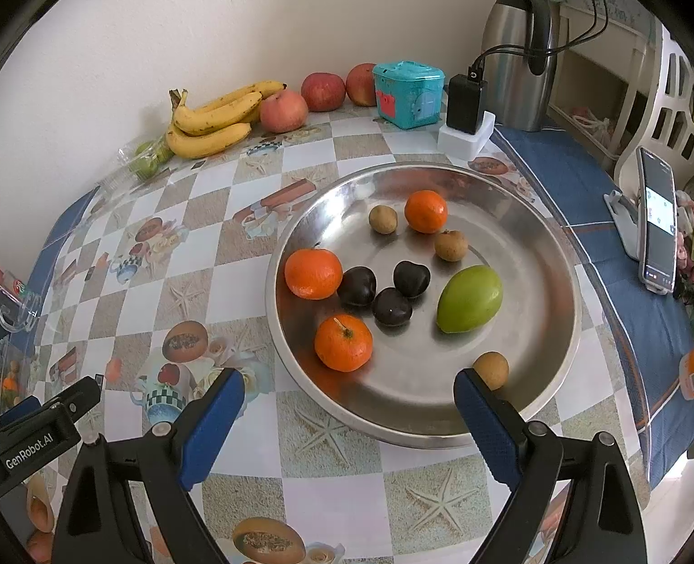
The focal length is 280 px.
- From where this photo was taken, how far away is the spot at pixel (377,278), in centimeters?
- 22.0 centimeters
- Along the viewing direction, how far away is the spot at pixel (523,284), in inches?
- 7.8 inches
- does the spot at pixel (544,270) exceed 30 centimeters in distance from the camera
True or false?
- false
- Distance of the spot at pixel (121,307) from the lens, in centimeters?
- 24.3 centimeters
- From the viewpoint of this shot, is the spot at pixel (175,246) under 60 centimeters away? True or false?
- true
